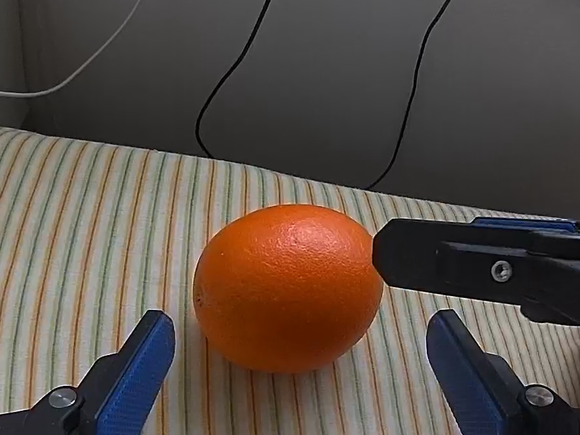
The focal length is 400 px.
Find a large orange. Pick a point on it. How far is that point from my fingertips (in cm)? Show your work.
Where the fingertips would meet: at (299, 313), depth: about 13.1 cm
Large orange: at (288, 283), depth: about 12.4 cm
Ahead = object depth - fingertip depth = 12.4 - 13.1 = -0.7 cm
Right of the fingertips: about -0.3 cm
Down from the fingertips: about -1.1 cm
Straight-line distance = sqrt(ahead^2 + right^2 + down^2) = sqrt((-0.7)^2 + (-0.3)^2 + (-1.1)^2) = 1.3 cm
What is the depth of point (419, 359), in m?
0.183
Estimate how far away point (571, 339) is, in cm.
22.4
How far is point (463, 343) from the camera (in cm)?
9.1
